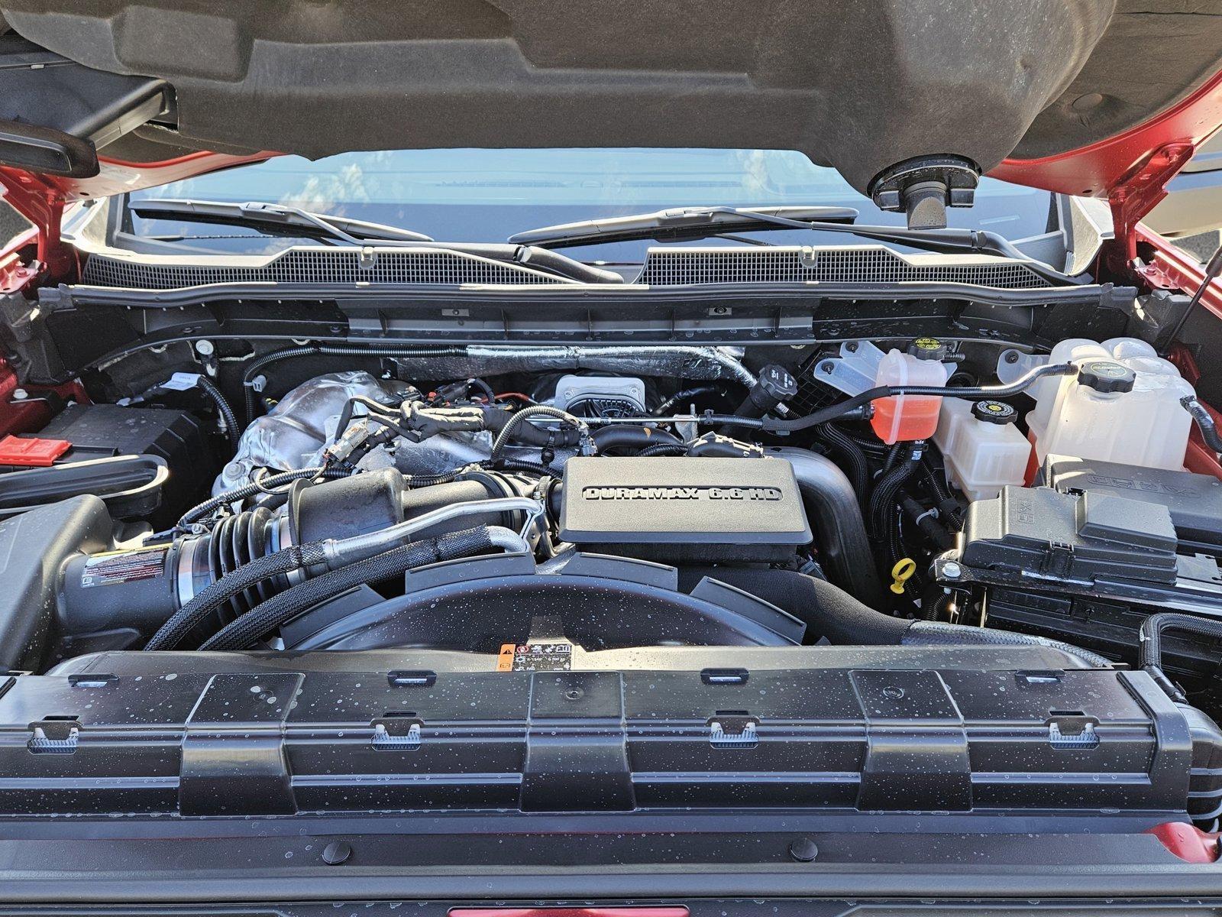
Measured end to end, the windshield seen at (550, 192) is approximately one hundred fifty-seven centimetres.
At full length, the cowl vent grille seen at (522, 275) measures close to one hundred forty-four centimetres.
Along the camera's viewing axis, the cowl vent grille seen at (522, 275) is one hundred sixty-three centimetres out.
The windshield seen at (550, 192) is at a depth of one hundred eighty-four centimetres.
